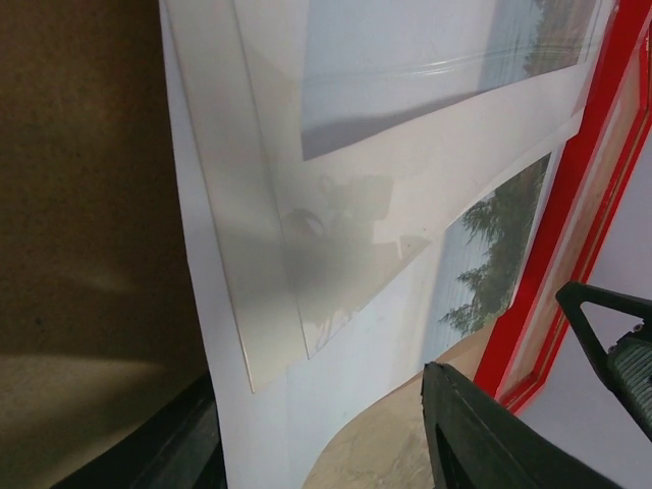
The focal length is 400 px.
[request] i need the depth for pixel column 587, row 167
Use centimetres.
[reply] Roughly 29.6 centimetres
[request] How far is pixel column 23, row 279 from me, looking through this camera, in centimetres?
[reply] Roughly 6.6 centimetres
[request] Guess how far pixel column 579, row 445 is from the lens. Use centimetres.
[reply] Roughly 67.0 centimetres
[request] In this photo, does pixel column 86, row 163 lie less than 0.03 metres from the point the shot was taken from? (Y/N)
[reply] N
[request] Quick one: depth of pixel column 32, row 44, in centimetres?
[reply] Roughly 5.7 centimetres
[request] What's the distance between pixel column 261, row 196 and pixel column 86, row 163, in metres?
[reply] Roughly 0.036 metres
